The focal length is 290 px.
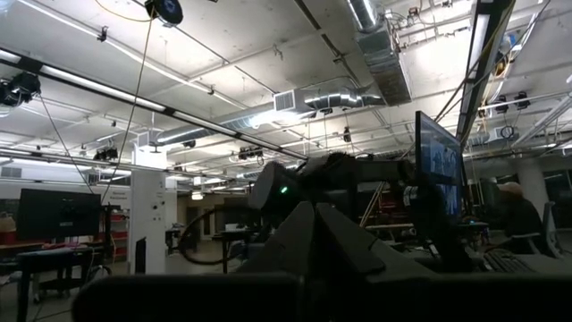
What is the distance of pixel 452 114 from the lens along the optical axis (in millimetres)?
4302

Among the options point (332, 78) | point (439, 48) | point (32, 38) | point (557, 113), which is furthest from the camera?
point (557, 113)

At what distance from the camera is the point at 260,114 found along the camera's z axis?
3.741 metres

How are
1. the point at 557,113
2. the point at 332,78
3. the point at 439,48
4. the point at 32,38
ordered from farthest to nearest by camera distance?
the point at 557,113
the point at 332,78
the point at 439,48
the point at 32,38

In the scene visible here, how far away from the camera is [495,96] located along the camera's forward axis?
403.5 cm

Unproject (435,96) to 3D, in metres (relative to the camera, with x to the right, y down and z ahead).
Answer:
(1.976, -0.906, 3.864)

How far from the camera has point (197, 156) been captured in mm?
4928

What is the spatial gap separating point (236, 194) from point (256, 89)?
6.021 ft

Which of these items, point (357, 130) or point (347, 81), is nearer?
point (347, 81)

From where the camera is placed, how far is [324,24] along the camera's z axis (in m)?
2.646

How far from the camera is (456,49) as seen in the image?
2.995 meters

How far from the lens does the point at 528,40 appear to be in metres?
2.986

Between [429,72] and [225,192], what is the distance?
131.92 inches

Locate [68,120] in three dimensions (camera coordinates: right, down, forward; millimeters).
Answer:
(-2998, -590, 3897)

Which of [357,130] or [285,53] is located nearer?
[285,53]

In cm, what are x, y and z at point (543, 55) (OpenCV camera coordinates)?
(288.0, -121.5, 323.1)

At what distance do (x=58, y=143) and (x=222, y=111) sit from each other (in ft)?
8.713

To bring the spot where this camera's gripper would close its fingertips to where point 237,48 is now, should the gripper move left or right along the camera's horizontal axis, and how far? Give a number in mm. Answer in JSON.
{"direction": "left", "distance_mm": 522}

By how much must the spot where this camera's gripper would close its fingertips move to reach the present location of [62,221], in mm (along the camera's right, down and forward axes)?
(-1623, 392, 1928)

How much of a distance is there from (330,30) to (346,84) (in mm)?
957

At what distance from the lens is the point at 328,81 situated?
353.4 centimetres

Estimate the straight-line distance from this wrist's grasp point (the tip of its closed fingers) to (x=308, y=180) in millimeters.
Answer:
307

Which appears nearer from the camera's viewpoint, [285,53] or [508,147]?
[285,53]

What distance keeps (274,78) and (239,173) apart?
2.038m

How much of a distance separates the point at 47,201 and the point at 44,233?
21.3cm

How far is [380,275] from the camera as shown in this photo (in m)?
0.056

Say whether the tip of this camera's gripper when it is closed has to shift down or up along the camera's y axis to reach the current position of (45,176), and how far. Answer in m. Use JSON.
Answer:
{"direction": "down", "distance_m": 0.171}
